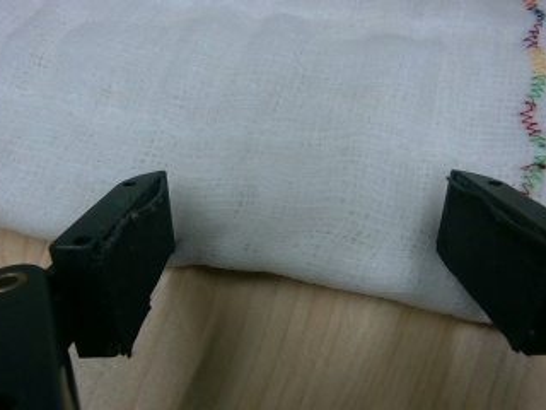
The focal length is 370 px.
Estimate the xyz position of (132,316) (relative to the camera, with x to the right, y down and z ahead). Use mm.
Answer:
(-28, 22, 73)

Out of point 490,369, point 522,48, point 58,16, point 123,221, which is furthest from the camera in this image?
point 58,16

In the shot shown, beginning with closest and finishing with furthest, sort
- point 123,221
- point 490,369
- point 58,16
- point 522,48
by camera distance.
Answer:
point 123,221, point 490,369, point 522,48, point 58,16

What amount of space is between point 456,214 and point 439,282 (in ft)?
0.061

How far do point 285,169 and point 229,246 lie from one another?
0.087 ft

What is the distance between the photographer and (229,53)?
0.127 meters

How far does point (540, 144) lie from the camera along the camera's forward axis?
0.101 metres

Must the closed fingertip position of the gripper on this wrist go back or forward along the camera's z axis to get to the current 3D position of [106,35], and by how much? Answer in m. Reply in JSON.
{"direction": "forward", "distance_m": 0.028}

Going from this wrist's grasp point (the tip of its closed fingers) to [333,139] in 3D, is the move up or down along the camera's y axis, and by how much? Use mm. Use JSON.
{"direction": "up", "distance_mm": 20}

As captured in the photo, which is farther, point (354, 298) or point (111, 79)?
point (111, 79)

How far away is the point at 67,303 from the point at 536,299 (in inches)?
3.31

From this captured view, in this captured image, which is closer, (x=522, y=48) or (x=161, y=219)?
(x=161, y=219)

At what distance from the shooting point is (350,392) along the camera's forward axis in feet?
0.303

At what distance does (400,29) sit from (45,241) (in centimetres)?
12.9

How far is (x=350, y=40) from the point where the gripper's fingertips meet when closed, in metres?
0.058

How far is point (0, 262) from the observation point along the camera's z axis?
111mm

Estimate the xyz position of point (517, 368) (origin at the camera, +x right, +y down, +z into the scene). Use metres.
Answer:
(0.062, 0.041, 0.092)

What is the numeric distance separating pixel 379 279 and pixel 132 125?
8.4 cm

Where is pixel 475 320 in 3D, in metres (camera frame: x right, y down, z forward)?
(0.053, 0.030, 0.095)

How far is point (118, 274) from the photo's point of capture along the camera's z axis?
0.068m

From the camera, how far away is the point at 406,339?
96 millimetres

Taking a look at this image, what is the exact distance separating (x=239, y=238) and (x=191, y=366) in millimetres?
36

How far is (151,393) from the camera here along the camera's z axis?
95mm

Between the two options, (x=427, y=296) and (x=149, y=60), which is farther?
(x=149, y=60)

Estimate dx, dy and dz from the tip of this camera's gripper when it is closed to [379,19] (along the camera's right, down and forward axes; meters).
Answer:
(0.024, -0.066, 0.015)

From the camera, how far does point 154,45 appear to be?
13.2 centimetres

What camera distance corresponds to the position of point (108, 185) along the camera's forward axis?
10.6 centimetres
